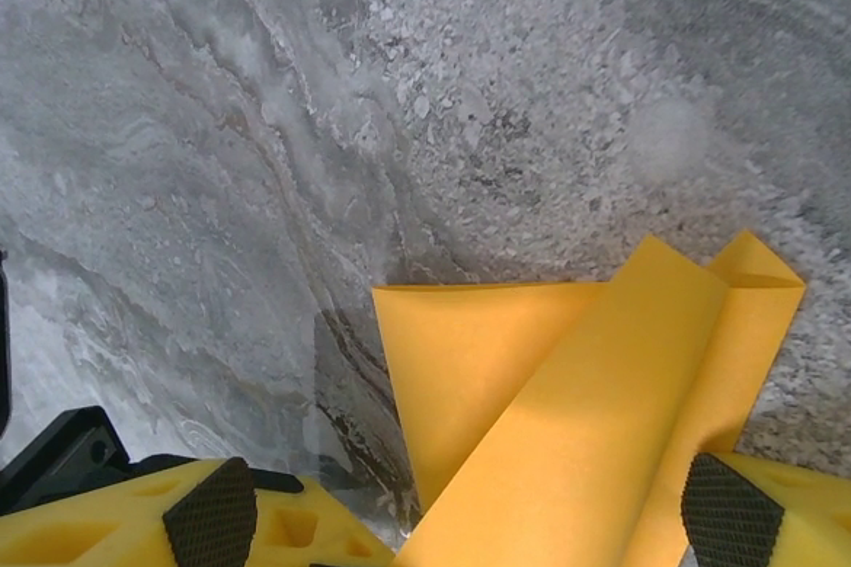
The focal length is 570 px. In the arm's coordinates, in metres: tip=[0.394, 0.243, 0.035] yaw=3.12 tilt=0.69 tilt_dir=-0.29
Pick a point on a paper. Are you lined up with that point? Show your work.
Paper: pixel (560, 404)
Where the gripper would land if it went straight down: (481, 475)
Gap right in the image ≈ 0.014 m
Gap up in the image ≈ 0.017 m
Image right, in the arm's axes = (cos(yaw), sin(yaw)) = (cos(3.12), sin(3.12)) = (-1.000, 0.022)
Image up, in the arm's axes = (-sin(yaw), cos(yaw)) = (-0.022, -1.000)
Move = gap right × image right + gap up × image up = 0.014 × (-1.000, 0.022) + 0.017 × (-0.022, -1.000) = (-0.014, -0.017) m
New position = tip + move = (0.394, 0.243) + (-0.014, -0.017) = (0.380, 0.226) m
Length of the move = √((-0.014)² + (-0.017)²) = 0.022 m
Lined up (within 0.02 m)? 0.022 ≥ 0.02, so no
